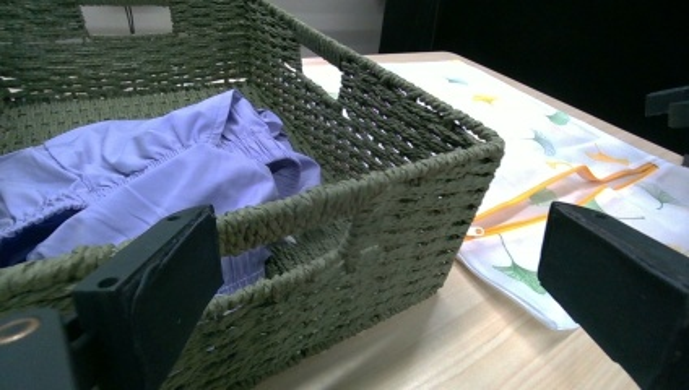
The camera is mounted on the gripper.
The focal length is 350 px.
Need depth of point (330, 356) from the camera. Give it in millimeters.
202mm
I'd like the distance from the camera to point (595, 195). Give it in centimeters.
37.2cm
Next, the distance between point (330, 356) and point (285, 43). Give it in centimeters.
28.8cm
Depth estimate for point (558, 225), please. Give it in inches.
3.4in
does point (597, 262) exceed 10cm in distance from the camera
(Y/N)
N
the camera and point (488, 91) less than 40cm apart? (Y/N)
N
